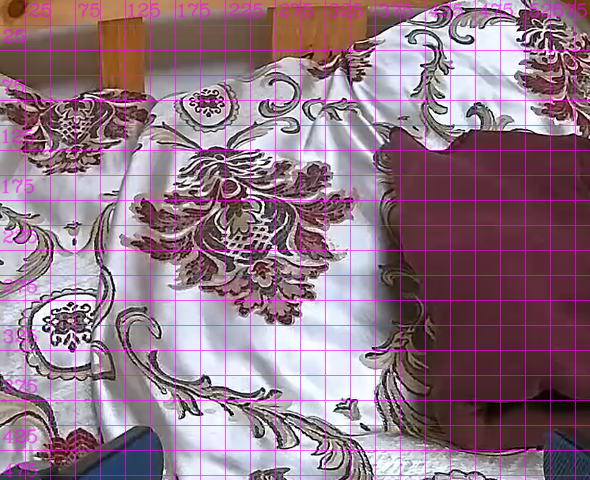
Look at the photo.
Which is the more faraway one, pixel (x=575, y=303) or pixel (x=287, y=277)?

pixel (x=287, y=277)

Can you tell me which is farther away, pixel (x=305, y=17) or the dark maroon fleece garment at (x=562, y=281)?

pixel (x=305, y=17)

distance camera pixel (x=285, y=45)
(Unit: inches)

25.8 in

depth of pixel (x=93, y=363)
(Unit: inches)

12.2 in

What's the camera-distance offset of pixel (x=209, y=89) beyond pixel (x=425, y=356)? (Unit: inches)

9.4 in

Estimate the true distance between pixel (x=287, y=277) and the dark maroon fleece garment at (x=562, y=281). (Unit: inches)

7.2 in

